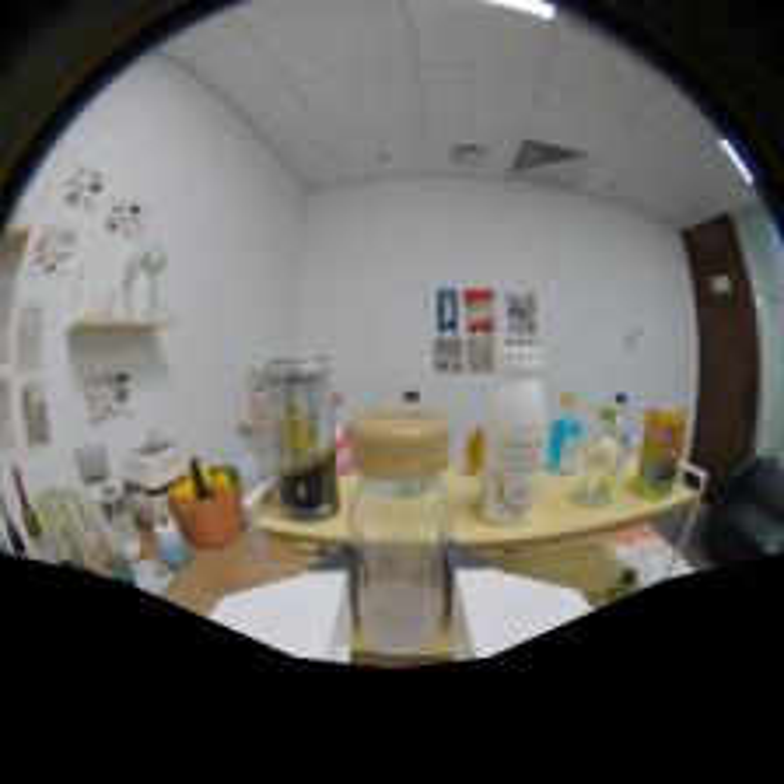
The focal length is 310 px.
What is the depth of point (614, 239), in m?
1.70
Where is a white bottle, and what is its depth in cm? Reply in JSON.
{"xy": [516, 421], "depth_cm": 21.5}
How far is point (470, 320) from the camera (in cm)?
194.1
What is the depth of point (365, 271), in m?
1.99
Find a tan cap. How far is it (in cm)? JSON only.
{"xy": [386, 442], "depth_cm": 8.8}
